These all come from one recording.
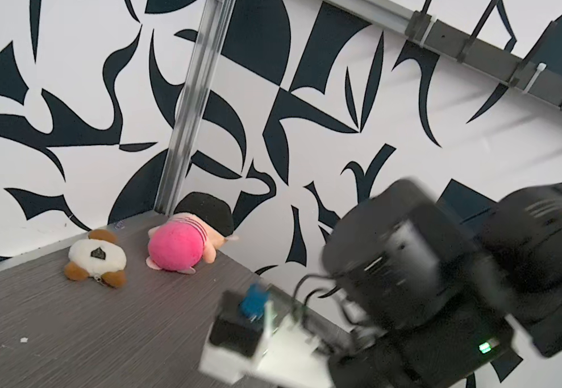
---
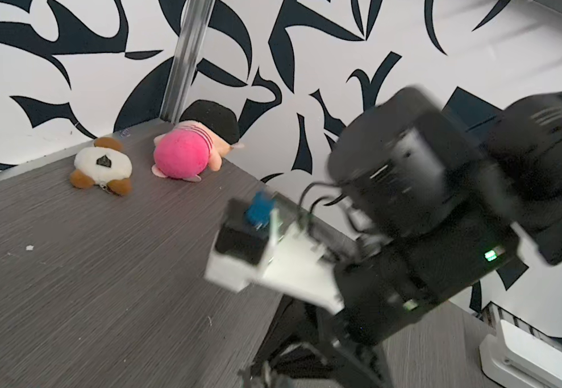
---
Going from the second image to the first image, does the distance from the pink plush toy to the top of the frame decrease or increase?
Increase.
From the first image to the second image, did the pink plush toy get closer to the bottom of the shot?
No.
